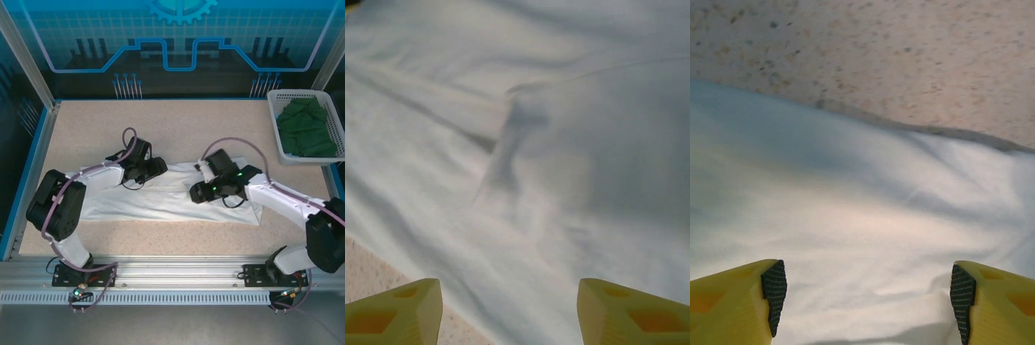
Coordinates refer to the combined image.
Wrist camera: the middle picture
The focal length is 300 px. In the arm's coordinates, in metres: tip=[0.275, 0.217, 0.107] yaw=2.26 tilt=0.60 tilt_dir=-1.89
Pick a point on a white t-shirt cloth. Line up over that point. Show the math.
White t-shirt cloth: at (563, 165)
Where the gripper would land: (561, 244)
Error right in the picture ~ 0.002 m
Error up in the picture ~ 0.049 m
Picture right, in the arm's axes = (cos(yaw), sin(yaw)) = (cos(2.26), sin(2.26)) = (-0.636, 0.772)
Picture up, in the arm's axes = (-sin(yaw), cos(yaw)) = (-0.772, -0.636)
Move = error right * picture right + error up * picture up = 0.002 * (-0.636, 0.772) + 0.049 * (-0.772, -0.636) = (-0.039, -0.030) m
Target = tip + move = (0.275, 0.217) + (-0.039, -0.030) = (0.236, 0.187) m
Length of the move = sqrt((-0.039)**2 + (-0.030)**2) = 0.049 m
Lined up before moving (within 0.02 m)? 0.049 >= 0.02, so no
